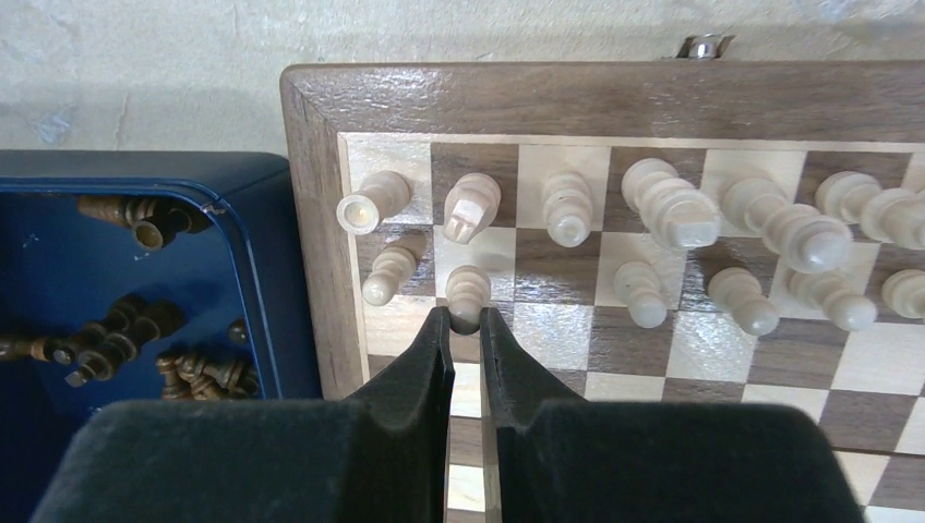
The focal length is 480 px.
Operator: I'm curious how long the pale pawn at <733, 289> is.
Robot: 2.7 cm
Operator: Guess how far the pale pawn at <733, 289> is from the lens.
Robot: 16.0 cm
